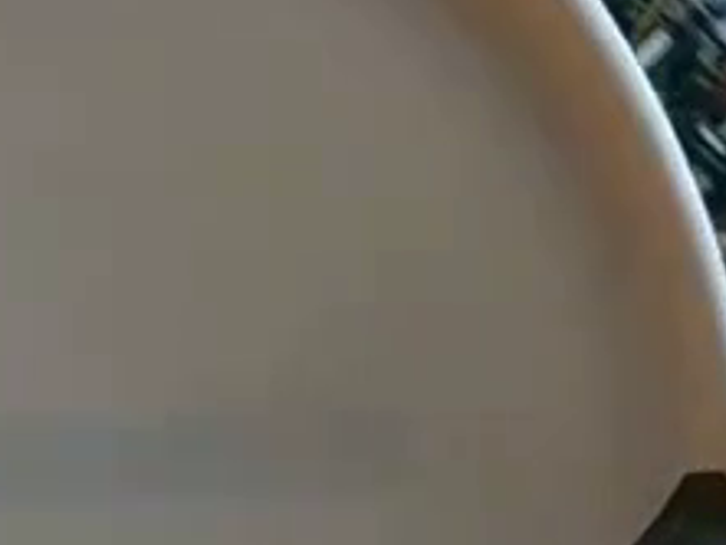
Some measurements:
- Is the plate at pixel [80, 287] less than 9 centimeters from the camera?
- no
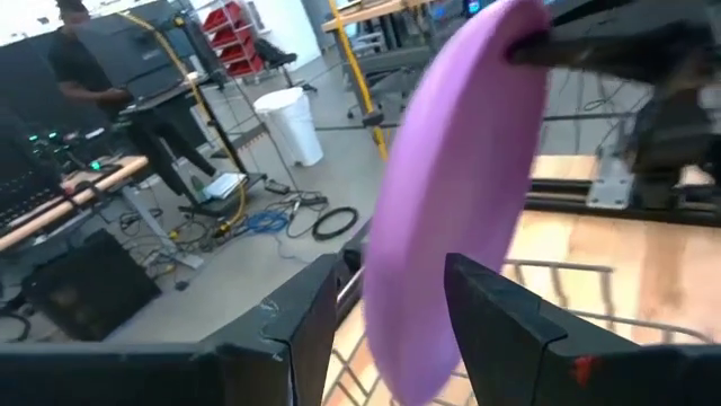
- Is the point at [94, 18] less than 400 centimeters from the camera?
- yes
